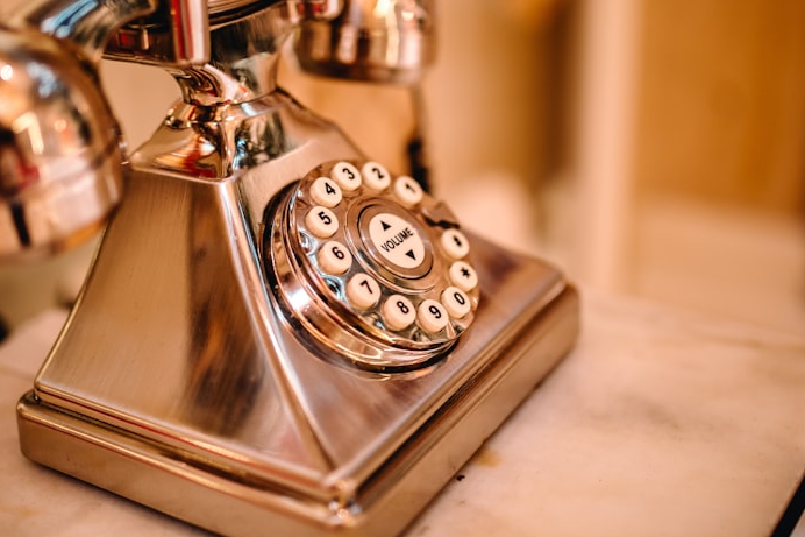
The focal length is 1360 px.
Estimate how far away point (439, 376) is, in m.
0.500
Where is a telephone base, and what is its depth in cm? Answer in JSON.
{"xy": [348, 490], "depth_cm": 45.1}
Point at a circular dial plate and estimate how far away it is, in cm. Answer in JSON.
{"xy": [375, 265], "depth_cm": 50.5}
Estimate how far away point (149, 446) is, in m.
0.484
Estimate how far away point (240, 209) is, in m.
0.491
